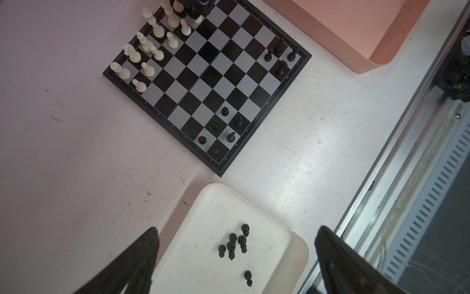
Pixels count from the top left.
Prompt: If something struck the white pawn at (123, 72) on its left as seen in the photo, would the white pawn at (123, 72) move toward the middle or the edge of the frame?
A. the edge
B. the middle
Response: B.

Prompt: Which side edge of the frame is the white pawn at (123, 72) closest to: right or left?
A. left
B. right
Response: A.

